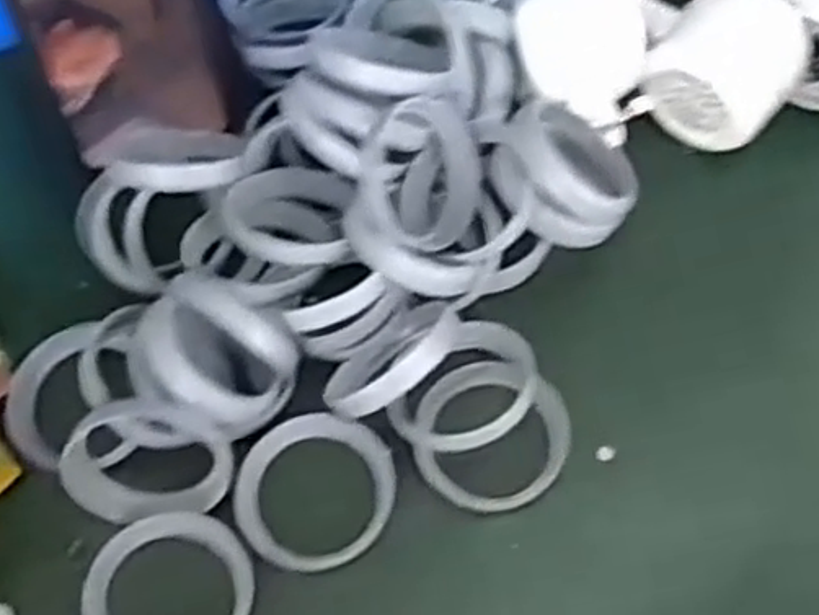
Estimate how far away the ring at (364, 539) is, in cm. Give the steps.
Edge pixels: (233, 490), (396, 490)
True size ~ 6.3 cm
Apparent size = 396 - 233 = 163 px
Focal length ~ 1050 px
Depth = focal length * true size / apparent size = 1050 * 6.3 / 163 = 40.6 cm
